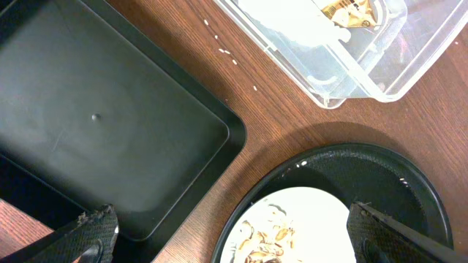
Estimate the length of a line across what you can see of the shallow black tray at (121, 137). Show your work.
Actual size ≈ 19.0 cm
Opposite edges: (18, 207), (152, 42)
Size in pixels = sqrt((152 - 18)^2 + (207 - 42)^2) = 213 px
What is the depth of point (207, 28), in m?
0.273
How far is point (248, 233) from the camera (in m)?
0.281
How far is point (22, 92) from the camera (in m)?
0.231
